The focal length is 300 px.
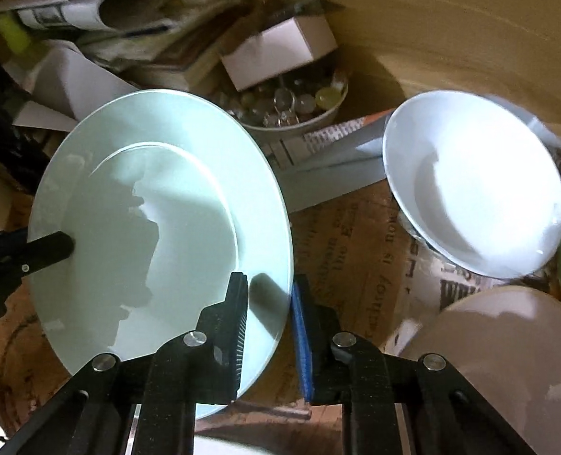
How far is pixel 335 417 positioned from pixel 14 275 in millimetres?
203

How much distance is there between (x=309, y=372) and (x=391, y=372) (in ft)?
0.077

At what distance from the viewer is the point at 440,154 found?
20.6 cm

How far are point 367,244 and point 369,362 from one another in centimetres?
13.5

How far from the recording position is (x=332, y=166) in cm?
22.3

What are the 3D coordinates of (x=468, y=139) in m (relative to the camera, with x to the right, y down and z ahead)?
(0.149, -0.066, 0.191)

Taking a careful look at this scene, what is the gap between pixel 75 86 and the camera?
0.574 ft

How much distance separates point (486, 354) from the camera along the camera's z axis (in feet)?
0.421

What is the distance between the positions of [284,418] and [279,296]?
9.5 centimetres

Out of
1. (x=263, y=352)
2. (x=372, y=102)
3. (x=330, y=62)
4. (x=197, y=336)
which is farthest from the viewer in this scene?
(x=372, y=102)

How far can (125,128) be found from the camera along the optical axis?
5.95 inches

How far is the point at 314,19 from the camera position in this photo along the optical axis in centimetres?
18.2

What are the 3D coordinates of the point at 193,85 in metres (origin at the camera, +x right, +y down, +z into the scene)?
(-0.066, -0.108, 0.201)

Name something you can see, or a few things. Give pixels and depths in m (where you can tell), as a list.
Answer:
- white bowl [478,186]: 0.195 m
- pale green plate [162,229]: 0.156 m
- white box [277,48]: 0.178 m
- white plate [512,368]

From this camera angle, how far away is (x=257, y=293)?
124mm

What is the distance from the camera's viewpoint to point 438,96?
183 millimetres

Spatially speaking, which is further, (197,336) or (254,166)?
(254,166)

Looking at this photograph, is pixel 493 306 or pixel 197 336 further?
pixel 493 306
